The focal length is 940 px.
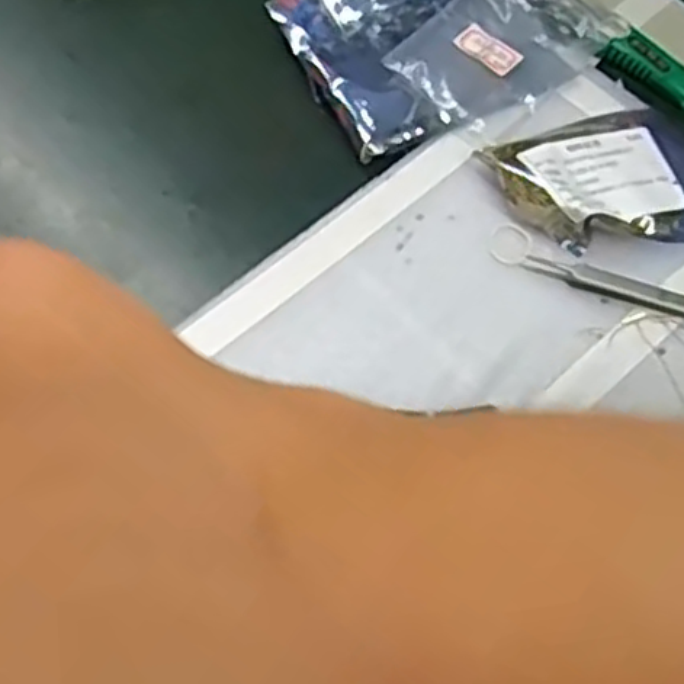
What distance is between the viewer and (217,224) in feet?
1.546

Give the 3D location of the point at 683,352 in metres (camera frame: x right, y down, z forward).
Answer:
(0.156, 0.004, 0.434)

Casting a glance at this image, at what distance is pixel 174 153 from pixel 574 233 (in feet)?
0.684

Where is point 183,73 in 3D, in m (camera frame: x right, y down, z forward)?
(-0.088, -0.149, 0.513)

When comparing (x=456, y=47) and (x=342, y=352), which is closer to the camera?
(x=342, y=352)

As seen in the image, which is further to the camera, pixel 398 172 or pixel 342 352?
pixel 398 172

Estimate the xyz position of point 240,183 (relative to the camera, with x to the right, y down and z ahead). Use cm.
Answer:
(-5.3, -8.2, 48.3)

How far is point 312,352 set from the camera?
0.431m

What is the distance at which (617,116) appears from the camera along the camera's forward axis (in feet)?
1.605

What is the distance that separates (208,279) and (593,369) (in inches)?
7.28

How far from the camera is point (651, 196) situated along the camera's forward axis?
18.21 inches

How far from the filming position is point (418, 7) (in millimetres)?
515

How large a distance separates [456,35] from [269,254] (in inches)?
6.41

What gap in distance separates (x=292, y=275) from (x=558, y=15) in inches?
8.42

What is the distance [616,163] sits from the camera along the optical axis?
0.468m

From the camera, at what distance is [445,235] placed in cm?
46.1

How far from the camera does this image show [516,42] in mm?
507

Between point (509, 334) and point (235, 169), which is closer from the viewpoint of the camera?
point (509, 334)

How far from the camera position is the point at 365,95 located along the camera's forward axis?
49.1cm

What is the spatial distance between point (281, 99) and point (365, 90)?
0.155 ft

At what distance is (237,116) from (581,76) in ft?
0.610
